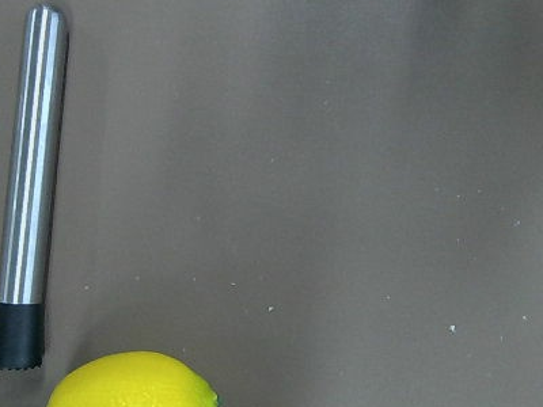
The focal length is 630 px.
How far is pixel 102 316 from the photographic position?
357 mm

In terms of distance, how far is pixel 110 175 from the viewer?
362 mm

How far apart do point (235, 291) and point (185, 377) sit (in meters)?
0.060

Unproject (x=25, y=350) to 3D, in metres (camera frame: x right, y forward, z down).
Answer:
(-0.135, 0.336, 0.081)

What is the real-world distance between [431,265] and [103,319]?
18.6 centimetres

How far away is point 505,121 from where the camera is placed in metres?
0.353

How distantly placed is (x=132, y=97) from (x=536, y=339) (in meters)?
0.260

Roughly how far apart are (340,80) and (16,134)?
186 millimetres

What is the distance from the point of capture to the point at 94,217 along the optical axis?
1.183ft

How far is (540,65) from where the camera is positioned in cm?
35.4

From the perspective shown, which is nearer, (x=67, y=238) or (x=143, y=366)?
(x=143, y=366)

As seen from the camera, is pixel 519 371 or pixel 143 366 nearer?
pixel 143 366

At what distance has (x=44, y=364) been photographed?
35.7 cm

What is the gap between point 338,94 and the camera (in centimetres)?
35.8

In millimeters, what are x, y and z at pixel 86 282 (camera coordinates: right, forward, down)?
(-108, 359, 46)

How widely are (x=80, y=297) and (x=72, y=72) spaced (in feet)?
0.439

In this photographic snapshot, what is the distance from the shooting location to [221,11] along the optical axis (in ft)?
1.194

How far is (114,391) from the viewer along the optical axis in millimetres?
299

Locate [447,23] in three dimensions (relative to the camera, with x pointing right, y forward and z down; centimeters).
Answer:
(9.7, 35.7, -10.0)

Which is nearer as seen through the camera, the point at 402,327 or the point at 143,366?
the point at 143,366

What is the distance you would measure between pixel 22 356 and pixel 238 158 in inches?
6.38
